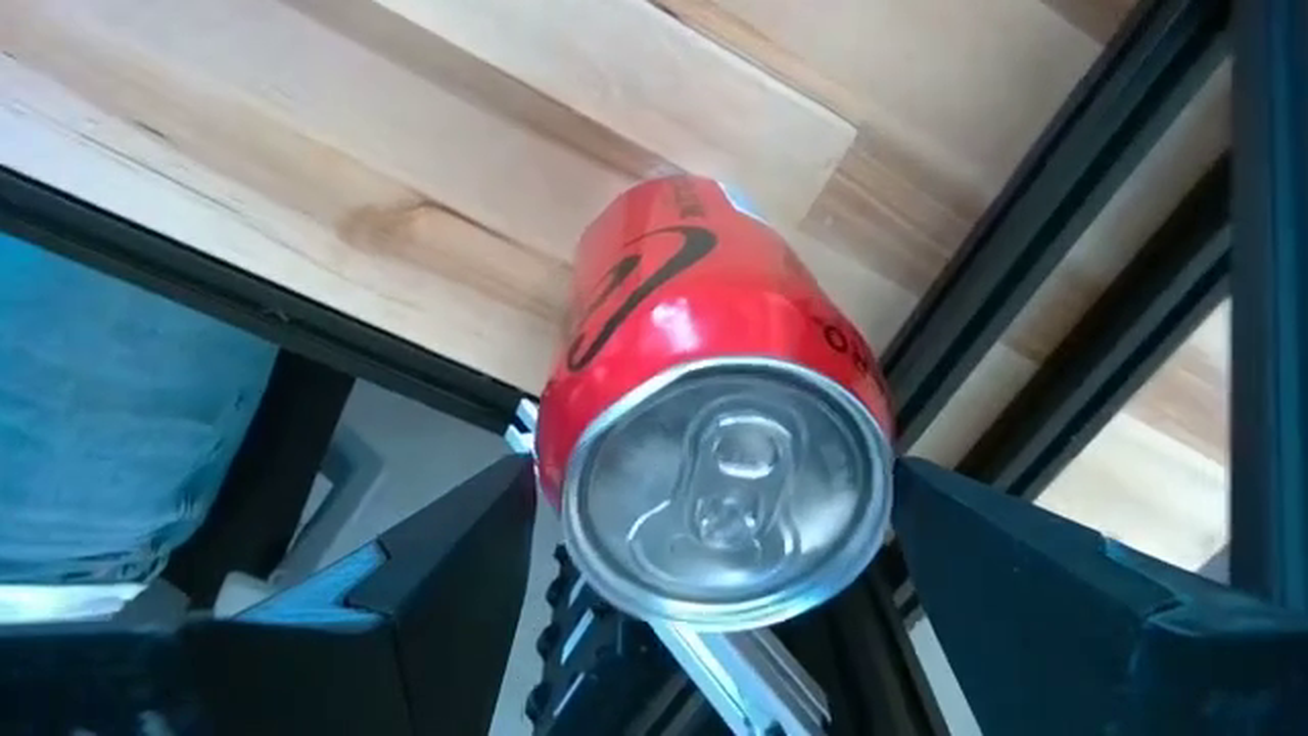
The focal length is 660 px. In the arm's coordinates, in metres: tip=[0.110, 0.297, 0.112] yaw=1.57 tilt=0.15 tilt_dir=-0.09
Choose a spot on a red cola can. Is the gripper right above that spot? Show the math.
Red cola can: at (716, 458)
Spot straight below the gripper: (731, 482)
Error right in the picture ≈ -0.003 m
Error up in the picture ≈ 0.005 m
Picture right, in the arm's axes = (cos(yaw), sin(yaw)) = (cos(1.57), sin(1.57)) = (0.001, 1.000)
Picture up, in the arm's axes = (-sin(yaw), cos(yaw)) = (-1.000, 0.001)
Move = error right × picture right + error up × picture up = -0.003 × (0.001, 1.000) + 0.005 × (-1.000, 0.001) = (-0.005, -0.003) m
New position = tip + move = (0.110, 0.297) + (-0.005, -0.003) = (0.105, 0.294) m
Length of the move = √((-0.005)² + (-0.003)²) = 0.006 m
Lined up (within 0.02 m)? 0.006 < 0.02, so yes
